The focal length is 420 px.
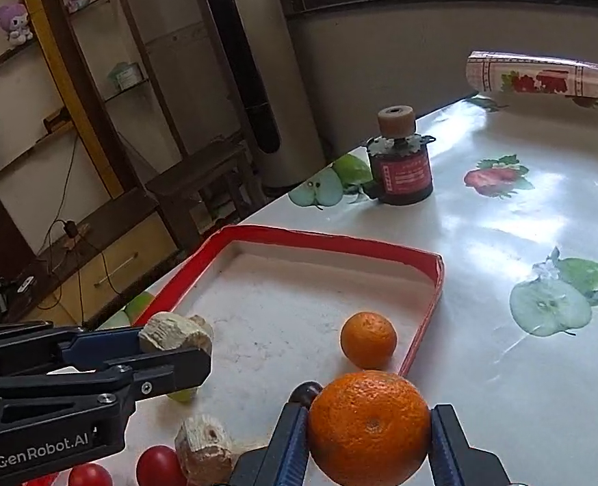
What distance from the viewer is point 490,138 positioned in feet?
1.537

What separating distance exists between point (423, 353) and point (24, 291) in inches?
74.06

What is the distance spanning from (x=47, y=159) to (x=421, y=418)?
2.136 m

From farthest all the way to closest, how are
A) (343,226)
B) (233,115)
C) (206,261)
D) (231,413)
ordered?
(233,115)
(343,226)
(206,261)
(231,413)

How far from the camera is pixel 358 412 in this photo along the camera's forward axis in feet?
0.345

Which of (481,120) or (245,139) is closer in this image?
(481,120)

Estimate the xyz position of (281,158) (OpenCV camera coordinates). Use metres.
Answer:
(-0.094, -0.425, 2.093)

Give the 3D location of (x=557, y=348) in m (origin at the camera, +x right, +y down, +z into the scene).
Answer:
(0.160, 0.062, 0.221)

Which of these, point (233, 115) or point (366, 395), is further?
point (233, 115)

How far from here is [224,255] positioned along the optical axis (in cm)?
38.4

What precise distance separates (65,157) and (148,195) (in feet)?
1.617

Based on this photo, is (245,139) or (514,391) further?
(245,139)

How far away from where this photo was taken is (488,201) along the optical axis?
36.5 cm

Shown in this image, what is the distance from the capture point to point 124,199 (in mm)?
1963

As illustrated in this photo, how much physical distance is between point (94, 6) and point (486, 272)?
2082mm

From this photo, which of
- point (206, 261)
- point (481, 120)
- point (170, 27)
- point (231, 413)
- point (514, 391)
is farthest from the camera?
point (170, 27)

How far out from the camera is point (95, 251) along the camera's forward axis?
163.6cm

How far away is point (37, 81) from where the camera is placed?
1.606 m

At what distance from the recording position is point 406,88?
1682mm

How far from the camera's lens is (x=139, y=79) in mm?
1815

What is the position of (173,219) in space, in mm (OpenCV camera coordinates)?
(-515, -106, 1676)

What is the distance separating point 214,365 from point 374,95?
178.8 centimetres

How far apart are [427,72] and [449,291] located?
149.8 centimetres
